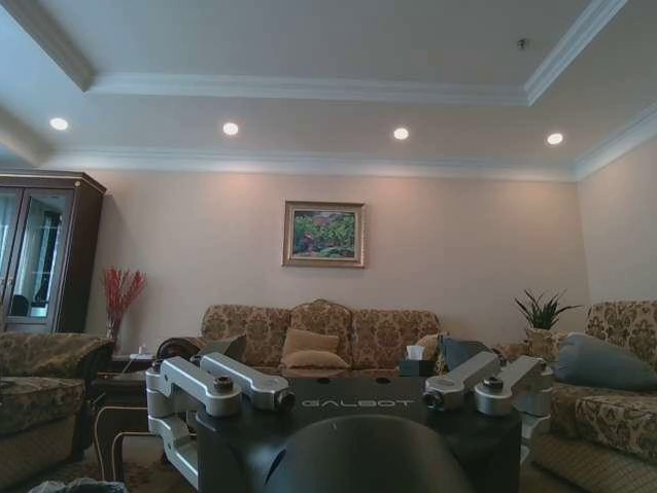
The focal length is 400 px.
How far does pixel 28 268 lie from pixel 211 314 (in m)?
1.63

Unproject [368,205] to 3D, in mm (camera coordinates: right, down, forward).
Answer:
(393, -413, 4054)

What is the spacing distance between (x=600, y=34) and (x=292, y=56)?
197.0 cm

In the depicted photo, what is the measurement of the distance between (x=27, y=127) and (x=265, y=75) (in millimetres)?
2399

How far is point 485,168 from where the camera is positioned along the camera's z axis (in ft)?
13.76

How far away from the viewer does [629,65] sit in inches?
108.51

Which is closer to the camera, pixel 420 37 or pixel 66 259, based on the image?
pixel 420 37

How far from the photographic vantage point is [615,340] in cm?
239.8

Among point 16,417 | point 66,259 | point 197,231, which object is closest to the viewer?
point 16,417

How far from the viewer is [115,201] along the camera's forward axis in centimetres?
396.6

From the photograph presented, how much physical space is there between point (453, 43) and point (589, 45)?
2.733 feet

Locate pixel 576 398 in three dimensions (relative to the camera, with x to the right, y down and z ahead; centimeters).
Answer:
(113.3, 69.9, 183.7)

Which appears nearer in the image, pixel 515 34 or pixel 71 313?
pixel 515 34

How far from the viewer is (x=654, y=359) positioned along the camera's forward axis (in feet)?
6.98

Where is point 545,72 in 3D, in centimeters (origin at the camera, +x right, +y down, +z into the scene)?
(158.5, -127.6, 295.4)

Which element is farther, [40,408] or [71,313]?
[71,313]

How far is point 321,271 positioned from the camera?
12.735 ft

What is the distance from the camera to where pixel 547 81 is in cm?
296.5

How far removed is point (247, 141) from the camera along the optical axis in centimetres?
392.2

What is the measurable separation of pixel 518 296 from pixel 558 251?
643mm

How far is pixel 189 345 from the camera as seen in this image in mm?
2732

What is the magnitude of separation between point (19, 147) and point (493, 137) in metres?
4.45

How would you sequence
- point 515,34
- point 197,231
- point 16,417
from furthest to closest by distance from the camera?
point 197,231
point 515,34
point 16,417
